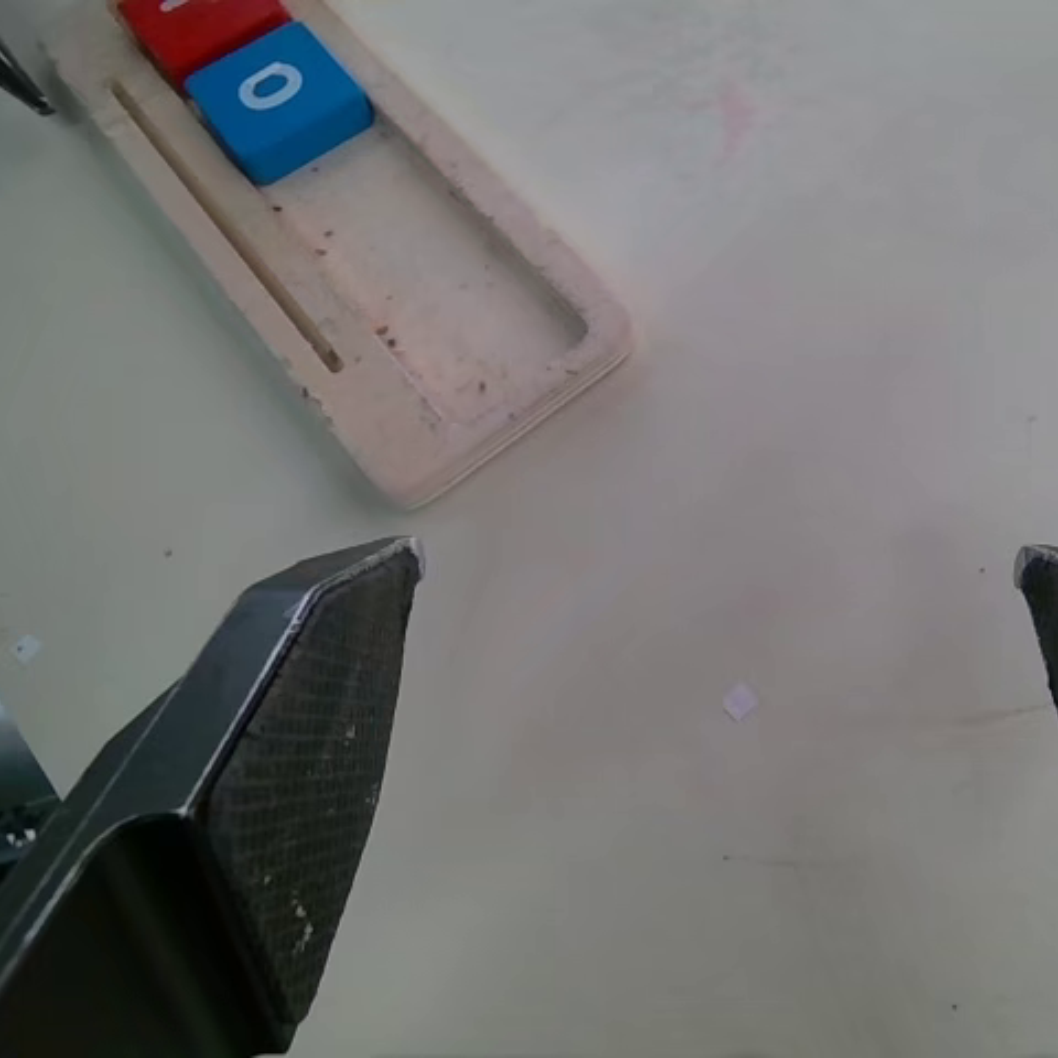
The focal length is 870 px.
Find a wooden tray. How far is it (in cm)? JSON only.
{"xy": [435, 320], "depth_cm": 18.1}
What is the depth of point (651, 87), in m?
0.200
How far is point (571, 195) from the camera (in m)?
0.191
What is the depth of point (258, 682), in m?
0.064
